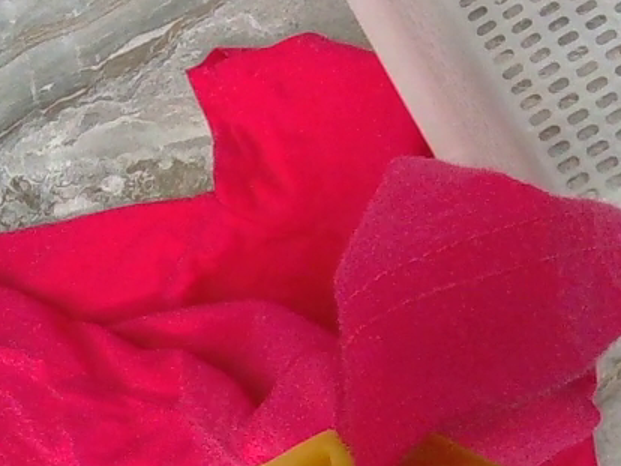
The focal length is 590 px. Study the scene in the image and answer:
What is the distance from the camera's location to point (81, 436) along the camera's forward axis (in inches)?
13.41

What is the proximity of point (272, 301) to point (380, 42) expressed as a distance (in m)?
0.157

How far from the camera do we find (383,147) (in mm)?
296

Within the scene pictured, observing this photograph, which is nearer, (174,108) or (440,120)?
(440,120)

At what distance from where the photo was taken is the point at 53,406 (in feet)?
1.151

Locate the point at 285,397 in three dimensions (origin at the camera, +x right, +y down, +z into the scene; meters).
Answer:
(-0.012, 0.081, 0.289)

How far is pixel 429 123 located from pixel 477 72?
4.26 inches

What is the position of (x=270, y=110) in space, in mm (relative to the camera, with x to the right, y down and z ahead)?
(-21, -68, 328)

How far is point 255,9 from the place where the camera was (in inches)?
14.20

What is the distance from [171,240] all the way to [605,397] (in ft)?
0.829

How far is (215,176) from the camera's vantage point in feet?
1.111

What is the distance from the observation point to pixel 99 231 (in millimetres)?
378

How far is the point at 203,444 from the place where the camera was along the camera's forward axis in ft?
1.034

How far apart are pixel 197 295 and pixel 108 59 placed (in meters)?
0.171

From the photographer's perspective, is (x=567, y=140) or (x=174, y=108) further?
(x=174, y=108)

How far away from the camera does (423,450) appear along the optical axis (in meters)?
0.081

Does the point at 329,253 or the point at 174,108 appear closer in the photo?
the point at 329,253
